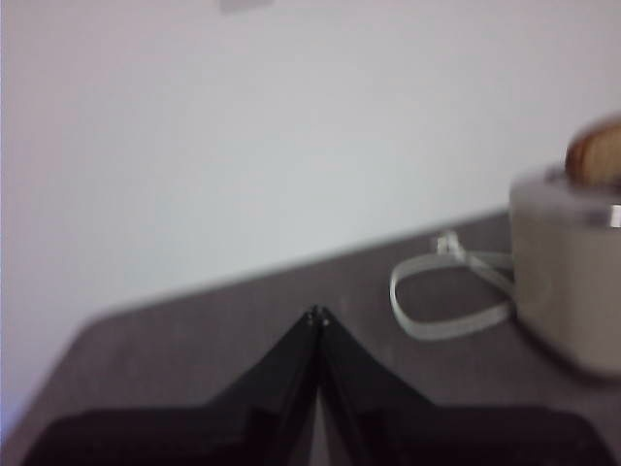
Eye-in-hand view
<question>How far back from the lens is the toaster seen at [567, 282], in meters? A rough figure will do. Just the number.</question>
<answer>0.39</answer>
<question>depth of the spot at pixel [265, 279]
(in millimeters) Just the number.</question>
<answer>800</answer>
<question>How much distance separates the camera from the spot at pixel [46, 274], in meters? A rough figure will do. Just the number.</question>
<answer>0.76</answer>
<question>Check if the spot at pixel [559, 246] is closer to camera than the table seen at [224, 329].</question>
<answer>Yes</answer>
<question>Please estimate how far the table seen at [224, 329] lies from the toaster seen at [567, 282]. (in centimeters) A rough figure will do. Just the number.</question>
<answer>47</answer>
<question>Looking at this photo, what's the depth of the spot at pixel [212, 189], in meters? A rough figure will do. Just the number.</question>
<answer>0.77</answer>
